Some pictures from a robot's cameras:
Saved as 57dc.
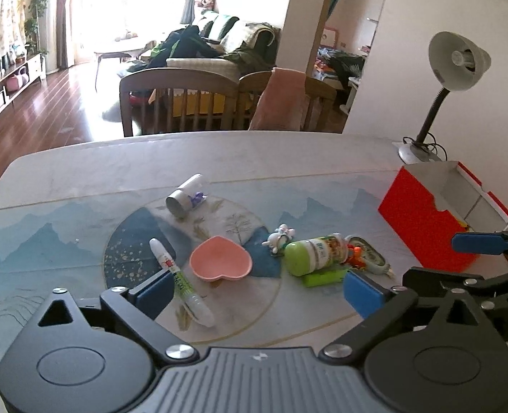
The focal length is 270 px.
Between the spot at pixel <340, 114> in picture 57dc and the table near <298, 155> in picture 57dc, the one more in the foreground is the table near <298, 155> in picture 57dc.
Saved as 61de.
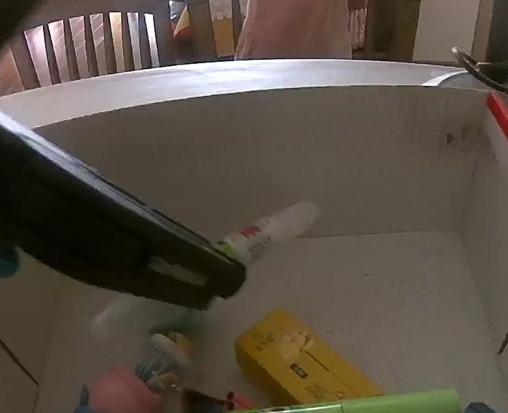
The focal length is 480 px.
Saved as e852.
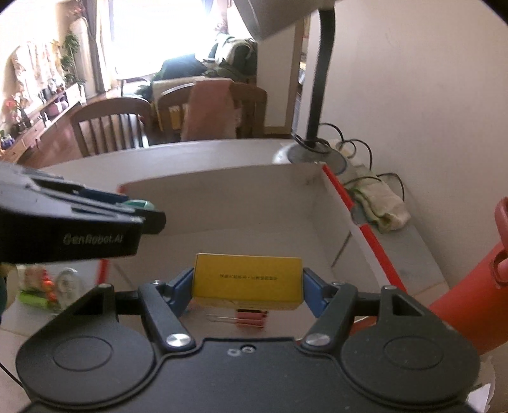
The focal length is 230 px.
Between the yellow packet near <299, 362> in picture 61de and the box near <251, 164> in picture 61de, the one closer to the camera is the yellow packet.
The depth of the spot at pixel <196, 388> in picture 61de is 229 mm.
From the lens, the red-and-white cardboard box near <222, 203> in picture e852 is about 316 mm away.
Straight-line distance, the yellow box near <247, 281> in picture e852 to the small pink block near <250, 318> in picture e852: 128 mm.
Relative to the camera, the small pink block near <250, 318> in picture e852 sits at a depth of 231 mm.
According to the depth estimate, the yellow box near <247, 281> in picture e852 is 124 mm from the camera.
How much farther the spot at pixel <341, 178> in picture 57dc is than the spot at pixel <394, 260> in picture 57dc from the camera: 146 mm.
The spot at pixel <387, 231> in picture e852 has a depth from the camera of 357 mm.
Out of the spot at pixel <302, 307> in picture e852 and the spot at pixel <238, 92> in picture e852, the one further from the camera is the spot at pixel <238, 92> in picture e852.
